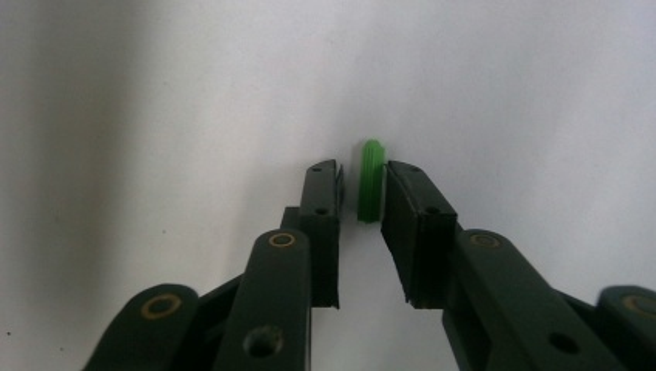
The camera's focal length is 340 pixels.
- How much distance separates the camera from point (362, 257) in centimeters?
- 11.8 cm
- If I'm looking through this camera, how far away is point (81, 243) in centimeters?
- 11.7 cm
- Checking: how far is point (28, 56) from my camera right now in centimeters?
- 10.1 cm
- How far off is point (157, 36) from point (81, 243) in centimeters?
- 7.6 cm
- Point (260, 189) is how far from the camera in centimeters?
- 11.2 cm
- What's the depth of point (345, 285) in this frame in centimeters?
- 12.1 cm
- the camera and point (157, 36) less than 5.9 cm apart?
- no
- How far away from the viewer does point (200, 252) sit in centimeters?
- 11.8 cm
